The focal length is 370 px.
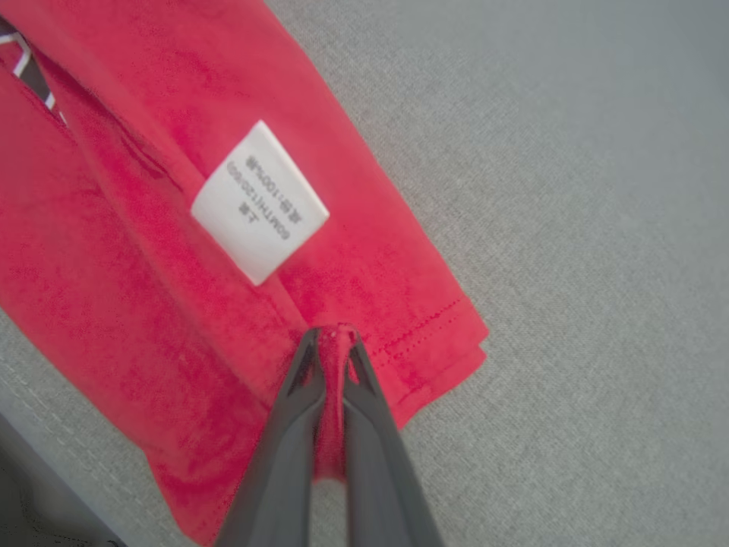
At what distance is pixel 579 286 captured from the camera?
0.567ft

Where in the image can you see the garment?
(89, 229)

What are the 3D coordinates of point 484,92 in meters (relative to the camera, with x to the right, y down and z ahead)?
(0.053, -0.080, 0.180)

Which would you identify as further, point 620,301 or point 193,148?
point 620,301

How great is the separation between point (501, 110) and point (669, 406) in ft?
0.504

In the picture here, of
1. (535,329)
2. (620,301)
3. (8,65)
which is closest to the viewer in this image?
(8,65)

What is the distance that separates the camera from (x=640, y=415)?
0.169 metres

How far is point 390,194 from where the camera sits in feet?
0.462

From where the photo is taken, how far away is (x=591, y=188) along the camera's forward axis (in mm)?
189

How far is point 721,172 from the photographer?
0.247 meters

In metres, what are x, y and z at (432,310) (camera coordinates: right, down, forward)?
(0.024, 0.013, 0.135)

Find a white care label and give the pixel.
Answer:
(260, 200)

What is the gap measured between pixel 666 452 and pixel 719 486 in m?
0.040

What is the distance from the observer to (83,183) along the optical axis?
11.5 centimetres

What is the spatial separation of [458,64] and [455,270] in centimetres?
9.7

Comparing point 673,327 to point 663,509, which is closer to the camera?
point 663,509

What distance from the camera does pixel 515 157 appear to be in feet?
0.572

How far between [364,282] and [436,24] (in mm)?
131

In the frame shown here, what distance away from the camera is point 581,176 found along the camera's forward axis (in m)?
0.188
